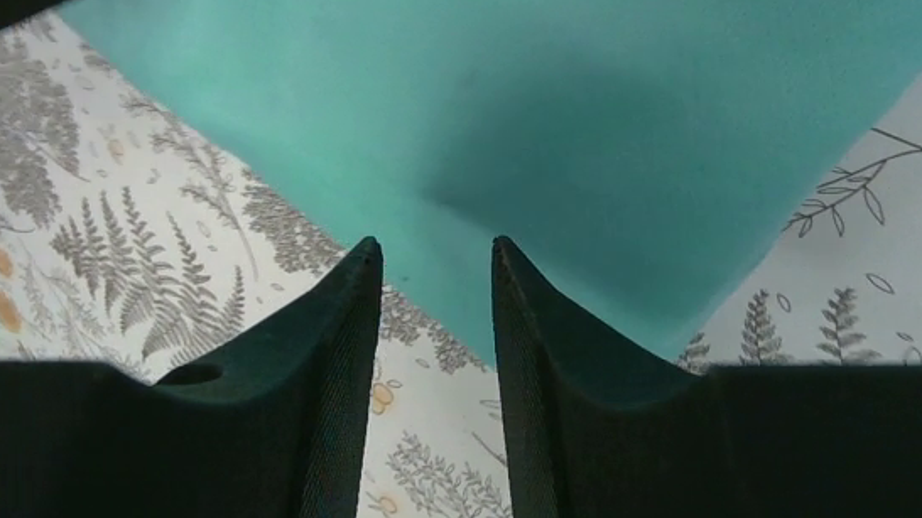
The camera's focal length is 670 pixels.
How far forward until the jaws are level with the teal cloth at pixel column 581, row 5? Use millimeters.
54 millimeters
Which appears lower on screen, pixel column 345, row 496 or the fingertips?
pixel column 345, row 496
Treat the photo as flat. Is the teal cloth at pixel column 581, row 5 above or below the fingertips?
above
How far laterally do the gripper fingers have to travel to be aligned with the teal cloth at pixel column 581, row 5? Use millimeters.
36 millimeters to the right
